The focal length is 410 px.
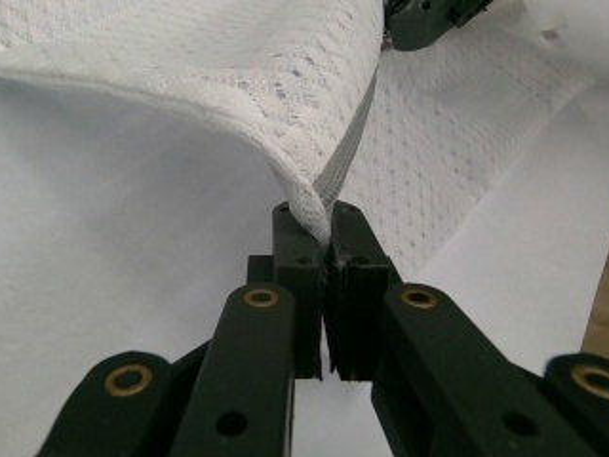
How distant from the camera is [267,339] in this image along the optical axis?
6.2 cm

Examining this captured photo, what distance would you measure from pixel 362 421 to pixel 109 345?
0.274 ft

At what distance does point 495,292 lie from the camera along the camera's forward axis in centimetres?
18.3

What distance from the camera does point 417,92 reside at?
199 mm

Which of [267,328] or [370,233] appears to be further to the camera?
[370,233]

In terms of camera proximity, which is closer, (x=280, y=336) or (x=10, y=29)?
(x=280, y=336)

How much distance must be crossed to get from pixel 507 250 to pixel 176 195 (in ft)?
0.490

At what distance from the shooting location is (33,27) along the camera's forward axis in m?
0.111

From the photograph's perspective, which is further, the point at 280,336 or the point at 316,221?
the point at 316,221

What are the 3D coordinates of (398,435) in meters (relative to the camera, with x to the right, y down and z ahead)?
(0.015, 0.034, 0.069)

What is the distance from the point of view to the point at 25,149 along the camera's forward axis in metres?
0.114

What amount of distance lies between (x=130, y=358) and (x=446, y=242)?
0.147m

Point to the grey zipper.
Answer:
(349, 143)

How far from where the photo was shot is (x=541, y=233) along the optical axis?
210 mm

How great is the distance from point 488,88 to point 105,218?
0.202 metres

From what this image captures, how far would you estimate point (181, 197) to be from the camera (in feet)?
0.433

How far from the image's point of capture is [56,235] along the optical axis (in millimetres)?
111

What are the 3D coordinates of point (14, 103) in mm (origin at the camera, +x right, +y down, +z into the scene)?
(-87, -38, 116)
